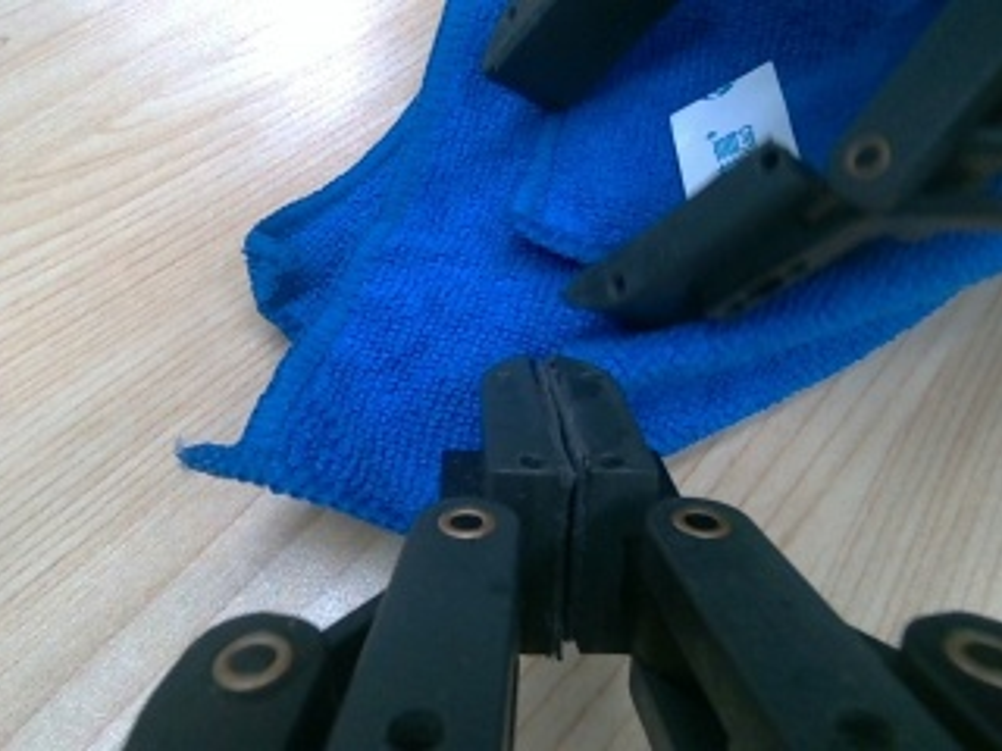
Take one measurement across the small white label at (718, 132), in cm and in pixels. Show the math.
True size ~ 2.1 cm
Edge pixels: (676, 149), (784, 108)
Apparent size = sqrt((784 - 676)**2 + (149 - 108)**2) = 116 px
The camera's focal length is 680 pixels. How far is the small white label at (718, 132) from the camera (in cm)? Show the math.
Depth = focal length * true size / apparent size = 680 * 2.1 / 116 = 12.3 cm
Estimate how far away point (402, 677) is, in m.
0.051
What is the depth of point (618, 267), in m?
0.103
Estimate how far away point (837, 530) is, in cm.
12.2
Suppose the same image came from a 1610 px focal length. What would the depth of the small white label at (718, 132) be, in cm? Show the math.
Depth = focal length * true size / apparent size = 1610 * 2.1 / 116 = 29.1 cm
